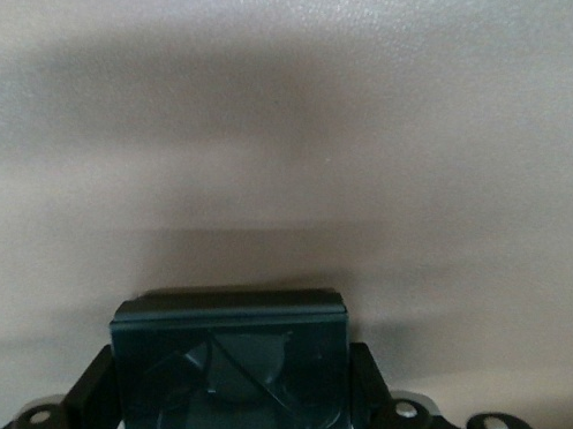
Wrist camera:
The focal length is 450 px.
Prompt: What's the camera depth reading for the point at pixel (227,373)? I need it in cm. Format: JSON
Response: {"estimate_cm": 13.8}

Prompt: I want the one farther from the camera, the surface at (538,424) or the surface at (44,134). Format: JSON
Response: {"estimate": "surface at (538,424)"}

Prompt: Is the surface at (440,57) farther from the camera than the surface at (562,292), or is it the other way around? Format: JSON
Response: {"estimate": "surface at (562,292)"}

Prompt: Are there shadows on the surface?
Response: Yes, there are soft shadows on it.

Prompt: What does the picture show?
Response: It shows a plain greyish-beige surface with blurry shadows, and a dark, shiny gripper part with black linkages at the bottom edge.

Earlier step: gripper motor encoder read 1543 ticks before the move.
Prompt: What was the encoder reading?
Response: 1543 ticks

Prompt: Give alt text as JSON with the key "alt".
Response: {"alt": "A dark, glossy gripper part in front of a plain pale surface with soft shadows"}

